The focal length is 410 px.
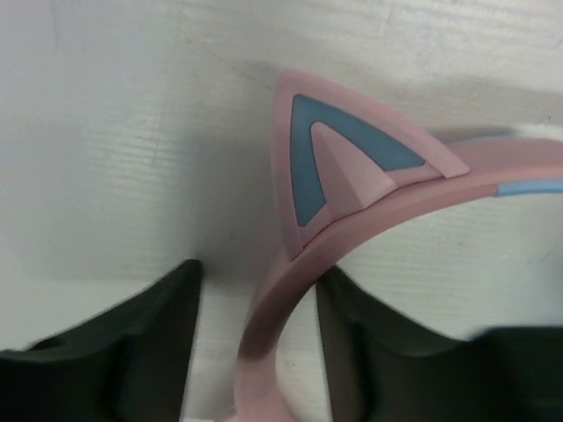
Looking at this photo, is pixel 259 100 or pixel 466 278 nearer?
pixel 259 100

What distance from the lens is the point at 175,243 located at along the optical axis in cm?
14.1

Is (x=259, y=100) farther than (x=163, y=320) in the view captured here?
Yes

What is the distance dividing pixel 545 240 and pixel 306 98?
0.342 ft

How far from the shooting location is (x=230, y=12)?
4.30 inches

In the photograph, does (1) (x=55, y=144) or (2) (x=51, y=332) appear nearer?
(1) (x=55, y=144)

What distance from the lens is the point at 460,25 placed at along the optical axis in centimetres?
11.2

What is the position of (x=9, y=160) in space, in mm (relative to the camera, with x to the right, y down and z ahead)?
(-86, -16, 125)

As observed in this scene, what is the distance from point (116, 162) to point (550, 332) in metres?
0.122

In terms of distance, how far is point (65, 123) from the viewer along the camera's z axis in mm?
121

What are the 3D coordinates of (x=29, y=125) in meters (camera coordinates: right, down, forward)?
(-0.076, -0.026, 0.121)

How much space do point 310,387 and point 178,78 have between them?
136 millimetres

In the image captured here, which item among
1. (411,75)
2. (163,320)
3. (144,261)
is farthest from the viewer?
(144,261)

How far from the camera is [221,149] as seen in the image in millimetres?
126

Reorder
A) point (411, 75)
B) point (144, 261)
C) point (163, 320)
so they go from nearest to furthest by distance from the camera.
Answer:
1. point (163, 320)
2. point (411, 75)
3. point (144, 261)

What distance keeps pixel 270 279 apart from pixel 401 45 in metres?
0.077

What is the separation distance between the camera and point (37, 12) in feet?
0.353

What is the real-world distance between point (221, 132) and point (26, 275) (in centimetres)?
9.2

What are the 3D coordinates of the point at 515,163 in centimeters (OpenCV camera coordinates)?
(5.8, -1.2, 10.0)

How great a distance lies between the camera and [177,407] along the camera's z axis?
0.110 m

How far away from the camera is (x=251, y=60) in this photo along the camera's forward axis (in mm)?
115

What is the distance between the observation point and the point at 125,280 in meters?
0.147
